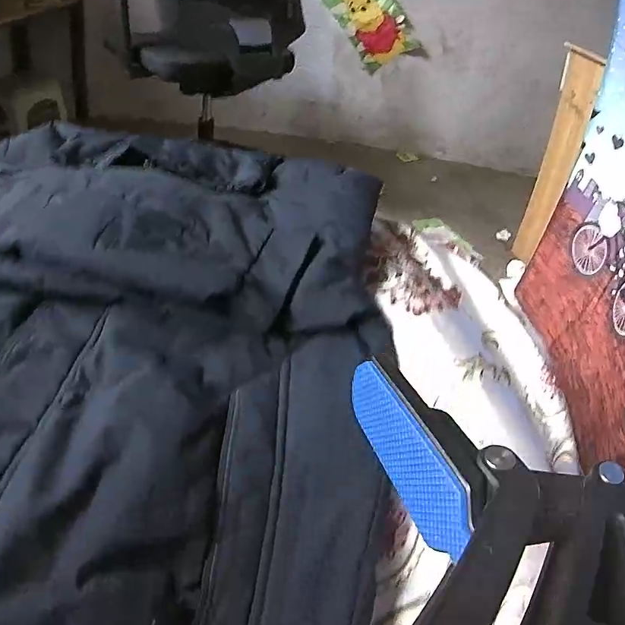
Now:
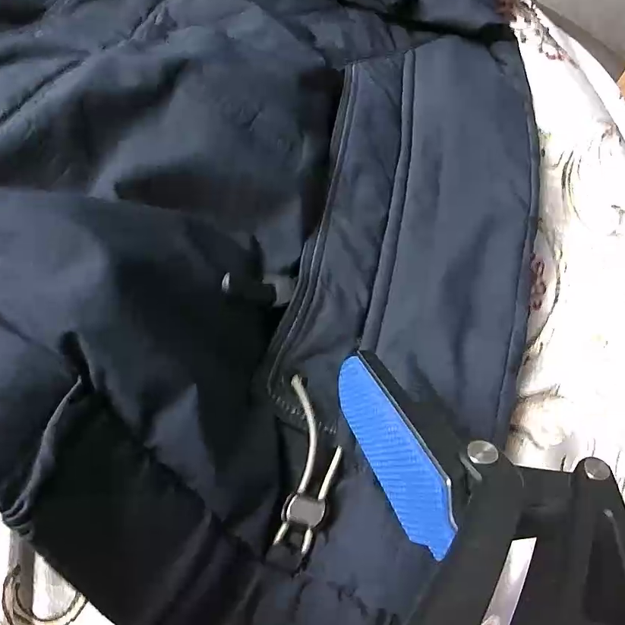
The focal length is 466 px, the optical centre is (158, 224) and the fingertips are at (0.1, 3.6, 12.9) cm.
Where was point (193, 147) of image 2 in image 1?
[117, 507]
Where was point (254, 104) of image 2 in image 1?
[158, 460]
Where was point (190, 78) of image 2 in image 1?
[108, 446]
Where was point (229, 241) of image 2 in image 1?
[150, 572]
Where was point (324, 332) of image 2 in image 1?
[223, 617]
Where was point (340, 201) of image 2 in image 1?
[228, 526]
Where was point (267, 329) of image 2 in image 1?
out of view
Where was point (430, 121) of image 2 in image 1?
[300, 433]
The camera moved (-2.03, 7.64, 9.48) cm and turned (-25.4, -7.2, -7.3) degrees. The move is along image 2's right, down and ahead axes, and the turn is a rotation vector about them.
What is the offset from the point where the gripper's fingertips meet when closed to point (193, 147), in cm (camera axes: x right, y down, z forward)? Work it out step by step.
Same point in image 1: (117, 507)
Lens distortion: too large to triangulate
Depth ≈ 19.0 cm
Right of the camera = (x − centre x) × depth / focal length = (193 − 158) × 19.0 / 466 = 1.4 cm
Down from the camera = (y − centre y) × depth / focal length = (147 − 224) × 19.0 / 466 = -3.1 cm
From the fingertips = (right, down, depth) − fingertips = (1.4, -3.1, 19.0) − (0.1, 3.6, 12.9) = (1.3, -6.7, 6.1) cm
Between the fingers? no
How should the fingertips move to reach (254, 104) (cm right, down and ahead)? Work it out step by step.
Same point in image 1: (158, 460)
Lens distortion: too large to triangulate
Depth ≈ 20.7 cm
Right of the camera ≈ 4.4 cm
Down from the camera ≈ -5.6 cm
From the fingertips = (right, down, depth) − fingertips = (4.4, -5.6, 20.7) − (0.1, 3.6, 12.9) = (4.3, -9.2, 7.8) cm
Between the fingers? no
